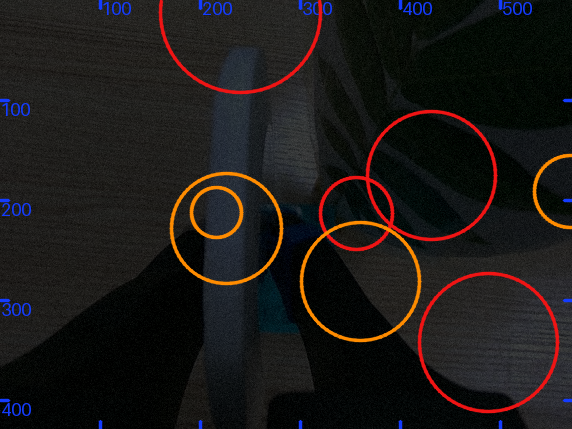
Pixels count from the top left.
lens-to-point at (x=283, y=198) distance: 21 centimeters.
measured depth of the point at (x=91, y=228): 19 centimeters.
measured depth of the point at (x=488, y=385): 20 centimeters.
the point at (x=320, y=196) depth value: 21 centimeters.
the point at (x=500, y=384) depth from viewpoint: 20 centimeters.
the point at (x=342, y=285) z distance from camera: 8 centimeters.
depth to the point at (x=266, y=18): 24 centimeters.
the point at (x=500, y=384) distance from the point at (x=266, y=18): 27 centimeters.
